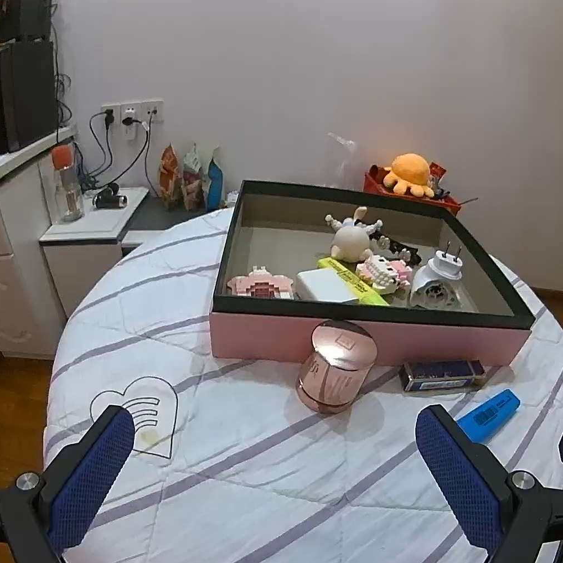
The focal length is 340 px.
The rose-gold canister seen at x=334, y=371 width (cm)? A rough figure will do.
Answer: Around 4 cm, I'd say.
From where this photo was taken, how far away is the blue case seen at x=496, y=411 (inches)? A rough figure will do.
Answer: 9 in or so.
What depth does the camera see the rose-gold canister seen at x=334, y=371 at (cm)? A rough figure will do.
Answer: Estimated at 21 cm.
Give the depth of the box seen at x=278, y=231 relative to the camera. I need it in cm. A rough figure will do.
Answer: That's 42 cm.
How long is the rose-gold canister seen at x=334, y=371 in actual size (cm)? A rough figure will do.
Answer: Somewhere around 7 cm.
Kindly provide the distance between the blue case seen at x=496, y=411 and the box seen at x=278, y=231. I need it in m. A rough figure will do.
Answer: Roughly 0.32 m in a straight line.
